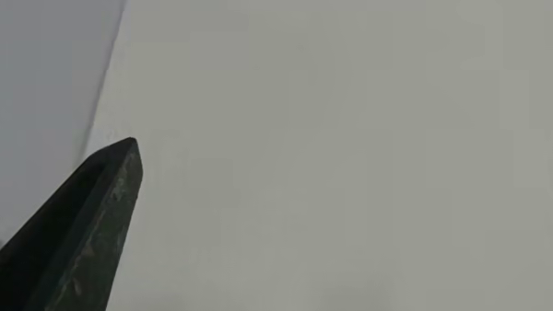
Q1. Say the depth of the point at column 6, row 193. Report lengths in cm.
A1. 37.6

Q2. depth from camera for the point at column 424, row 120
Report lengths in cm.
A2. 35.9

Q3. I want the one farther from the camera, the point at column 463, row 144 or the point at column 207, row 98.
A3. point at column 207, row 98

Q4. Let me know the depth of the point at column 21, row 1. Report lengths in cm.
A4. 42.0

